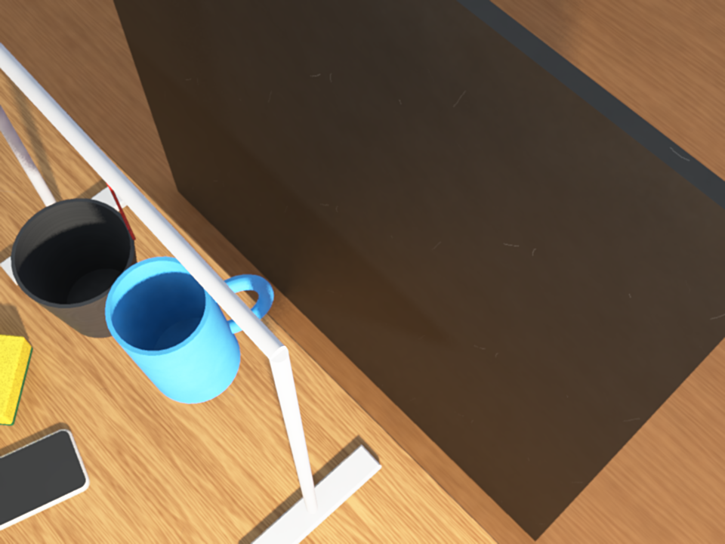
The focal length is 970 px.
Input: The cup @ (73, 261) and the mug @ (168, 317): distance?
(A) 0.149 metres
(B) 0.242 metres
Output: A
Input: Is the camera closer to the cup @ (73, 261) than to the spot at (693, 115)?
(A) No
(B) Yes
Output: B
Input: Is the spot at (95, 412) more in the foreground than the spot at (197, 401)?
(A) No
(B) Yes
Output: A
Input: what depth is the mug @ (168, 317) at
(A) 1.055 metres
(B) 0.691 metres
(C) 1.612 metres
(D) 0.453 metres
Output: B
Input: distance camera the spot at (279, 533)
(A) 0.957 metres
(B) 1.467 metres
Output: A
